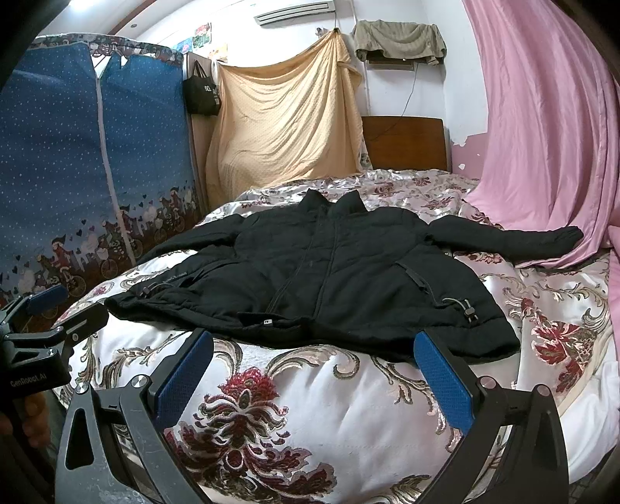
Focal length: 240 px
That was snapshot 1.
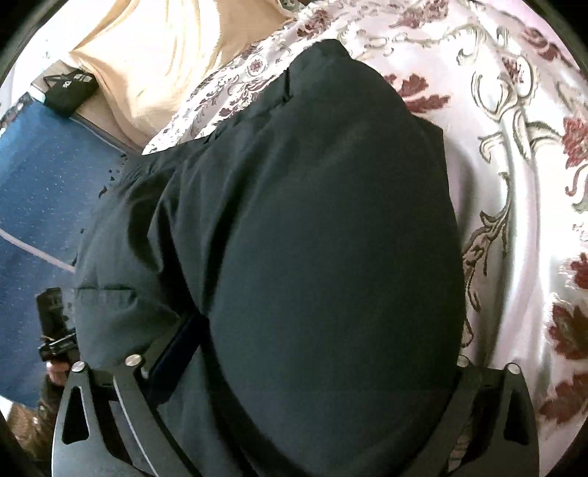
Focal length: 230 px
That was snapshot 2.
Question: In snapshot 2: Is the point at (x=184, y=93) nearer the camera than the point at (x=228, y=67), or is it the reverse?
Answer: The point at (x=228, y=67)

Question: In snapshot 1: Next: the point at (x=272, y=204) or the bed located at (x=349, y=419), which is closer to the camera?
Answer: The bed located at (x=349, y=419)

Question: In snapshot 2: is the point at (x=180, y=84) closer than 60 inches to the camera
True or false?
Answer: True

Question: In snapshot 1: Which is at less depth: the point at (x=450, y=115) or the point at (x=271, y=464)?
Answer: The point at (x=271, y=464)

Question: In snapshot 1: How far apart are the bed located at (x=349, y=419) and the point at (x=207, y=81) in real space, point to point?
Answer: 77.7 inches

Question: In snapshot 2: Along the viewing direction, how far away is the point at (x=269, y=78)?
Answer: 12.2 inches

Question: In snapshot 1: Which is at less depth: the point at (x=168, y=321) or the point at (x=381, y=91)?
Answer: The point at (x=168, y=321)

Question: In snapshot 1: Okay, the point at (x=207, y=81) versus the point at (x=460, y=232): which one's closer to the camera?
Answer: The point at (x=460, y=232)

